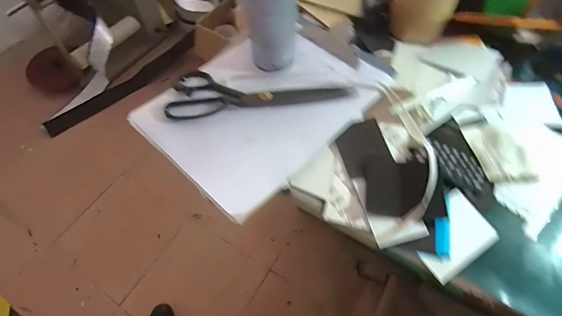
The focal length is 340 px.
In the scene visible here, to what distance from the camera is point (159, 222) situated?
53.91 inches

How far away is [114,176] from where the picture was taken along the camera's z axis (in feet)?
4.869

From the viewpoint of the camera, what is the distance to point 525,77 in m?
0.477

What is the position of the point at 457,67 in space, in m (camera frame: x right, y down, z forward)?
(0.250, -0.128, 0.482)

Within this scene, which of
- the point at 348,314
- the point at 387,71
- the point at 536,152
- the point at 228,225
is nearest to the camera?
the point at 536,152

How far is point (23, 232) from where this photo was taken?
1.364m

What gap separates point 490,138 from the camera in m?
0.422

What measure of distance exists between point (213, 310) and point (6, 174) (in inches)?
44.43

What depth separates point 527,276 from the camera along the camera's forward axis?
1.150 ft

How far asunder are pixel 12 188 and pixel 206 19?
3.758 feet

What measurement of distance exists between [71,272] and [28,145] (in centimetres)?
69.1

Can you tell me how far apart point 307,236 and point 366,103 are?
91.3 cm

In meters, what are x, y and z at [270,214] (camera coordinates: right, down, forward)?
(-0.042, 0.223, 1.355)

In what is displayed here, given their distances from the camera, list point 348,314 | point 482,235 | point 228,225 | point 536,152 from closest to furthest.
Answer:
point 482,235 → point 536,152 → point 348,314 → point 228,225

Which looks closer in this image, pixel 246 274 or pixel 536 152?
pixel 536 152

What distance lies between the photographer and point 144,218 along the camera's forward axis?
1380mm

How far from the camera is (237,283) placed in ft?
4.137

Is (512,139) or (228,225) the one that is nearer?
(512,139)

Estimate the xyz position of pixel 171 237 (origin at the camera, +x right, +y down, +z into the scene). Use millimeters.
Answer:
(-431, 315, 1343)

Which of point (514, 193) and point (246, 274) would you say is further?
point (246, 274)

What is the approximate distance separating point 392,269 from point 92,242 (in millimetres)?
1141

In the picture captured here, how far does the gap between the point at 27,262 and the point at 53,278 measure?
0.139m

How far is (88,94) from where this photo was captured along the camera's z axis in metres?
1.689
